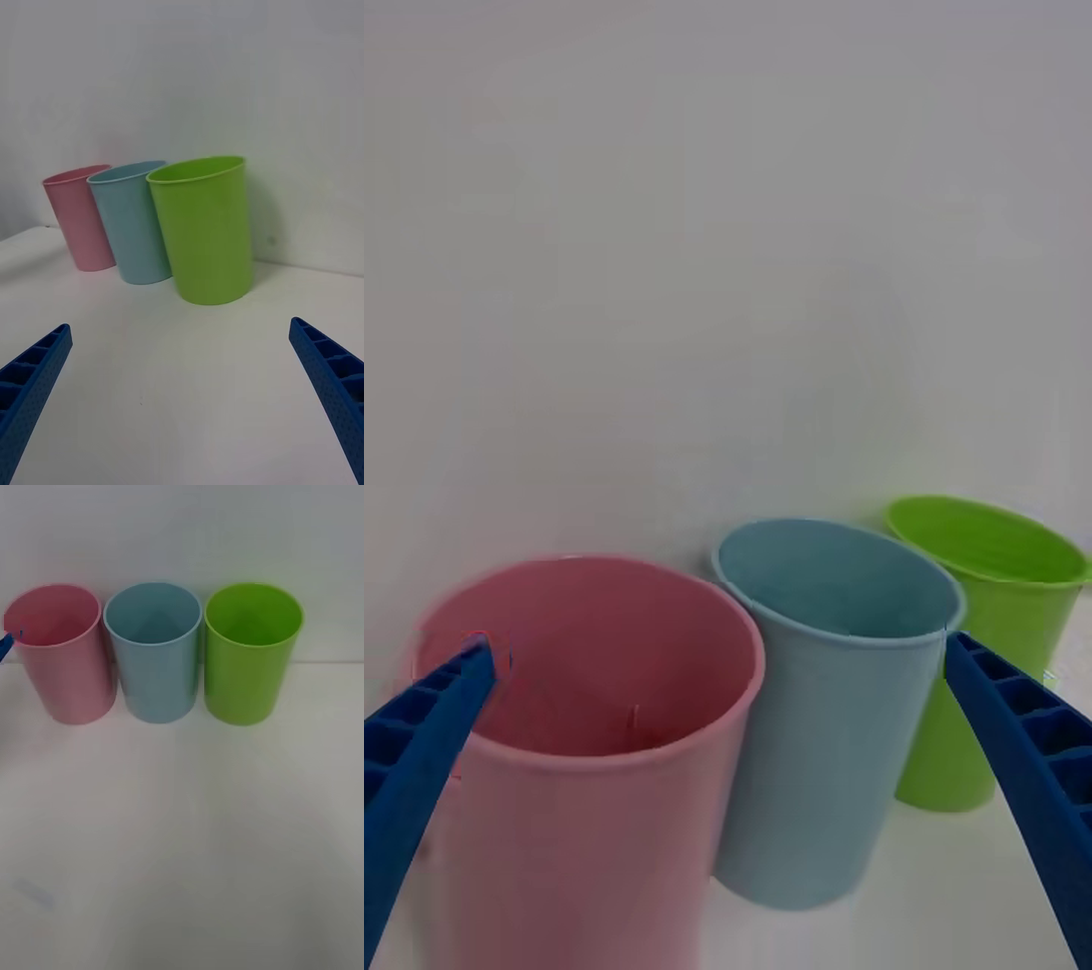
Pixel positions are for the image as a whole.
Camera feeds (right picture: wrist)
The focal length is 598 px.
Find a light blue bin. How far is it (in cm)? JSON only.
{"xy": [819, 758], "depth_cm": 35.2}
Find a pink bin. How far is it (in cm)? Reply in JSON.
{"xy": [576, 818], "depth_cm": 23.0}
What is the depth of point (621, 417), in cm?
36.2
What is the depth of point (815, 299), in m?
0.41
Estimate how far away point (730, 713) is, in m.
0.25
